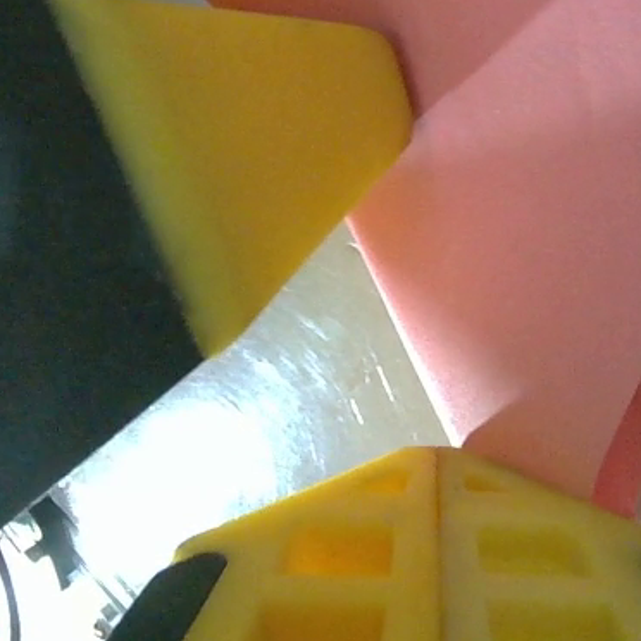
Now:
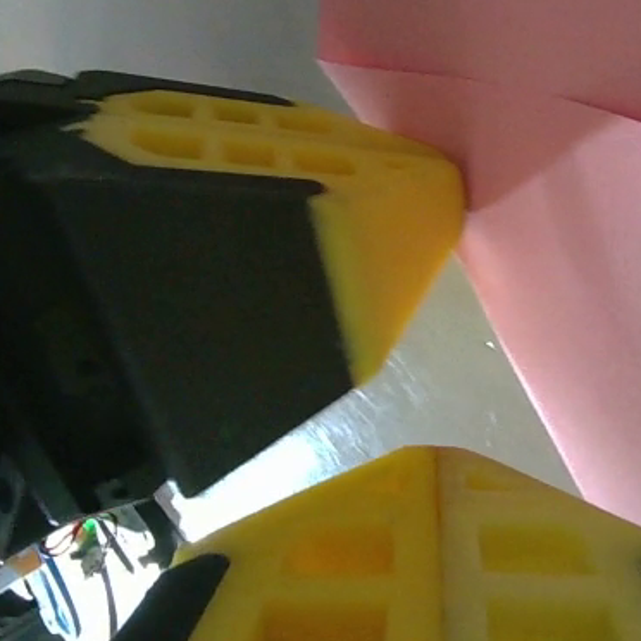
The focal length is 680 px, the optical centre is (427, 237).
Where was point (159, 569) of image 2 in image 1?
[52, 560]
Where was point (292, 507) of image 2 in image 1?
on the gripper
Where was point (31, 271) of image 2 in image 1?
out of view
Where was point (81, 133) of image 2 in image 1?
out of view
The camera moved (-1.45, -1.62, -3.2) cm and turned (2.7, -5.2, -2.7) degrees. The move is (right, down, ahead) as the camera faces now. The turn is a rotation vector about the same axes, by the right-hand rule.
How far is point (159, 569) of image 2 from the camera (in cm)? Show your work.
Match in image 1: (52, 560)
Lens distortion: small
With the camera's turn undone = (52, 560) rotated by (-2.7, 5.2, 2.7) degrees = (107, 568)
Shift in x = 107 - 159 = -52 px
Pixels from centre = 107 - 427 = -320 px
Depth = (focal length × move right - pixels from centre × move ahead) / shift = (680 × (-1.45) - (-320) × (-3.2)) / (-52) = (-986 - 1024) / (-52) = -2010 / (-52) = 38.7 cm
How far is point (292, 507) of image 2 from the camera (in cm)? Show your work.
Match in image 1: it moves with the camera, so can't triangulate
Depth ≈ 7.3 cm
